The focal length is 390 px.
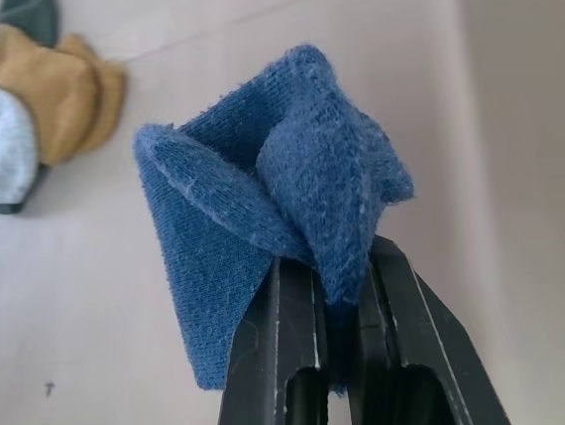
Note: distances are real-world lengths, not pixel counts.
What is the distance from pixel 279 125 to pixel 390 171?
1.11 inches

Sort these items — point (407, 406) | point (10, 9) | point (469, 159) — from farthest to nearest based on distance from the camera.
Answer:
point (10, 9)
point (469, 159)
point (407, 406)

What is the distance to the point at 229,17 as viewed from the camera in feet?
0.812

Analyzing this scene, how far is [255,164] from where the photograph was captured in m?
0.106

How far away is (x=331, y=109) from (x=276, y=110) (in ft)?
0.081

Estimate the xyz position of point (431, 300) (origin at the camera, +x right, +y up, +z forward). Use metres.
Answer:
(0.025, -0.015, 0.066)

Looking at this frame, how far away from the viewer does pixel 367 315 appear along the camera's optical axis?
0.209 ft

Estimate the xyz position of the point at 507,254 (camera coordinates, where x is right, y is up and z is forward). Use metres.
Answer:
(0.094, -0.018, 0.162)

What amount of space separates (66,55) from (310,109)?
0.270 metres

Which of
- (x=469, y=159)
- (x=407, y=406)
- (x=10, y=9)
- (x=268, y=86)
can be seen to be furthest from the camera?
(x=10, y=9)

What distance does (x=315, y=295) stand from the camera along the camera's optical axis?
0.216 ft

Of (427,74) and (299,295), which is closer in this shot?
(299,295)

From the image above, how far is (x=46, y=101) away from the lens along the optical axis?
0.876 ft

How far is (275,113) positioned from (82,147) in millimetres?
230

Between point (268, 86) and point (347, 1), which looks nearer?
point (268, 86)

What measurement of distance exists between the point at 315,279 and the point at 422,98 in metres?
0.149

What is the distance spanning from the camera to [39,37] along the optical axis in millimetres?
308

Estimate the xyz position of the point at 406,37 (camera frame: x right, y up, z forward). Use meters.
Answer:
(0.064, 0.090, 0.196)

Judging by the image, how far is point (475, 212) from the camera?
0.556 feet

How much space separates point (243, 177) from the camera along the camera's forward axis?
90mm

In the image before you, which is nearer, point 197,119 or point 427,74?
point 197,119

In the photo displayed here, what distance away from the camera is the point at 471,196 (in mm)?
171

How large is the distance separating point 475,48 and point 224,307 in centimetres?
16.7
